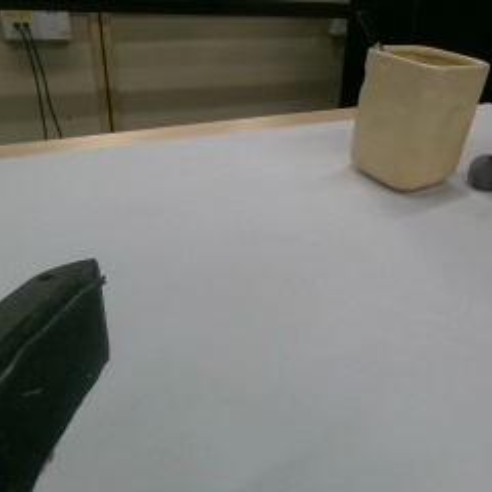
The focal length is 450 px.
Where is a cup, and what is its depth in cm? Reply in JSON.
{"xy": [423, 87], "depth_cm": 34.1}
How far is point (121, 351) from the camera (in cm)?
21.8
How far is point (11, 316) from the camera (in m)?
0.07
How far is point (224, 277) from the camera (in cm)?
27.5
